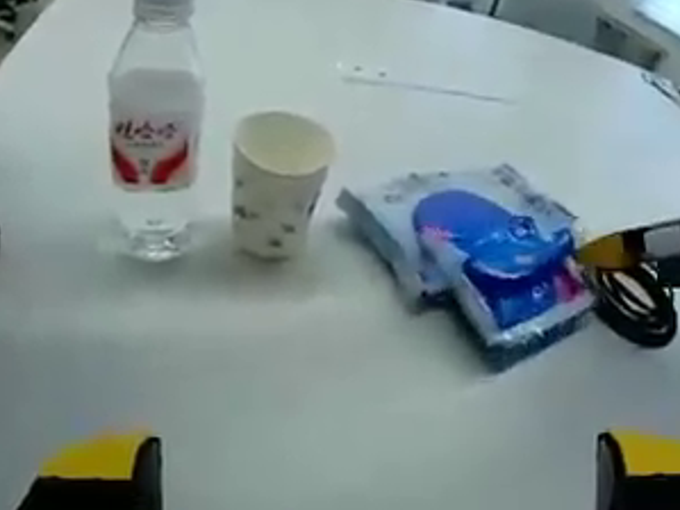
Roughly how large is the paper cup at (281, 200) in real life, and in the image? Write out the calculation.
Real span ≈ 9.7 cm
Opposite edges: (279, 259), (285, 113)
Apparent span = √((285 − 279)² + (259 − 113)²) = 146 px
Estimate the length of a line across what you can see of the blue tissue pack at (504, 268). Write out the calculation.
Real span ≈ 19.2 cm
Opposite edges: (393, 180), (577, 326)
Apparent span = √((577 − 393)² + (326 − 180)²) = 235 px
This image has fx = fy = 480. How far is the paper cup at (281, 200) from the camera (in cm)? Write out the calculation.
Depth = focal length × real span ÷ apparent span = 480 × 9.7 ÷ 146 = 31.9 cm
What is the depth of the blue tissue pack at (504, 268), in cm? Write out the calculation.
Depth = focal length × real span ÷ apparent span = 480 × 19.2 ÷ 235 = 39.2 cm
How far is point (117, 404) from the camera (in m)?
0.21
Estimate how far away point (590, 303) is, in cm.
35.8
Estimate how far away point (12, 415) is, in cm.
17.7
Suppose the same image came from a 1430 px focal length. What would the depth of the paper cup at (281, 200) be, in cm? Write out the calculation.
Depth = focal length × real span ÷ apparent span = 1430 × 9.7 ÷ 146 = 95.0 cm
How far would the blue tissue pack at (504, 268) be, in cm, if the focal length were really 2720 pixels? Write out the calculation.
Depth = focal length × real span ÷ apparent span = 2720 × 19.2 ÷ 235 = 222.2 cm
